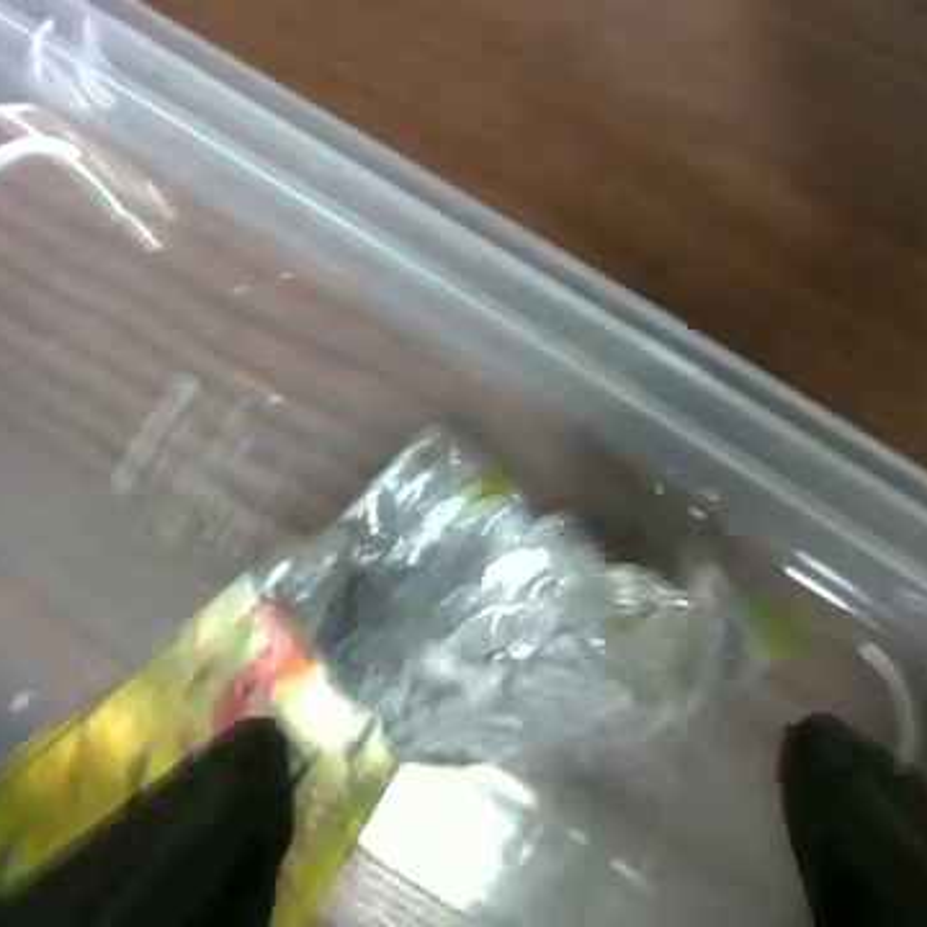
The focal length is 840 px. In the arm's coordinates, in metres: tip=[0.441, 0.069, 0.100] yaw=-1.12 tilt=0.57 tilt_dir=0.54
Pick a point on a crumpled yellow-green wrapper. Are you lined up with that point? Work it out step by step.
Crumpled yellow-green wrapper: at (382, 647)
Where the gripper would land: (550, 655)
Gap right in the picture ≈ -0.039 m
Gap up in the picture ≈ 0.001 m
Picture right, in the arm's axes = (cos(yaw), sin(yaw)) = (cos(-1.12), sin(-1.12)) = (0.436, -0.900)
Picture up, in the arm's axes = (-sin(yaw), cos(yaw)) = (0.900, 0.436)
Move = gap right * picture right + gap up * picture up = -0.039 * (0.436, -0.900) + 0.001 * (0.900, 0.436) = (-0.016, 0.036) m
Goal = tip + move = (0.441, 0.069) + (-0.016, 0.036) = (0.425, 0.105) m
Distance to move = sqrt((-0.016)^2 + 0.036^2) = 0.039 m
Lined up (within 0.02 m)? 0.039 >= 0.02, so no
